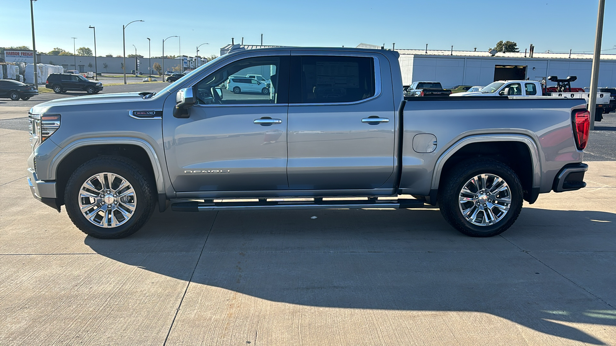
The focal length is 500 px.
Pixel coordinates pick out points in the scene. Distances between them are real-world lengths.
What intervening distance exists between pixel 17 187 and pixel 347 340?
673 cm

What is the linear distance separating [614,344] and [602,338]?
88 millimetres

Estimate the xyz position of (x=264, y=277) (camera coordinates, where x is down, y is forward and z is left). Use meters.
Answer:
(0.94, 4.51, 0.39)

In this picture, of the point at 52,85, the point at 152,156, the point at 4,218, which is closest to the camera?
the point at 152,156

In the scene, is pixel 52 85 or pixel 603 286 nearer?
pixel 603 286

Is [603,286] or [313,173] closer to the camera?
[603,286]

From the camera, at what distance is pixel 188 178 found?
5.37m

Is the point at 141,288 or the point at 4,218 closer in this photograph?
the point at 141,288

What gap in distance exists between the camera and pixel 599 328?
3605 millimetres

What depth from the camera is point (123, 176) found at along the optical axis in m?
5.30

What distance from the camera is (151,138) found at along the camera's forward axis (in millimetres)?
5242

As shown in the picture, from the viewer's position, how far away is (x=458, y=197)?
5.57 meters

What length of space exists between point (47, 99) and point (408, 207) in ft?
121

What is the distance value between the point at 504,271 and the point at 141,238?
382 centimetres

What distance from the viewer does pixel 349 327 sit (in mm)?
3617

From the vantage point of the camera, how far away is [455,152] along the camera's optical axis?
222 inches

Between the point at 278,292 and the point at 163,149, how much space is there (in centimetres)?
208

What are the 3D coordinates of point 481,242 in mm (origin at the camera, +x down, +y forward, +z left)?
(769, 5566, -1931)

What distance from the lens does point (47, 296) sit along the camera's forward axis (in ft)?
13.3

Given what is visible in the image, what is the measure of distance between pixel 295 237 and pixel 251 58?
6.73ft

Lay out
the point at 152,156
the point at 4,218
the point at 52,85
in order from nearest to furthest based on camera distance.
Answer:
the point at 152,156
the point at 4,218
the point at 52,85

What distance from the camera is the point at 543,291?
4.25 metres

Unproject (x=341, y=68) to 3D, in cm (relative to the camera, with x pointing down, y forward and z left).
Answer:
(-117, 556, -37)
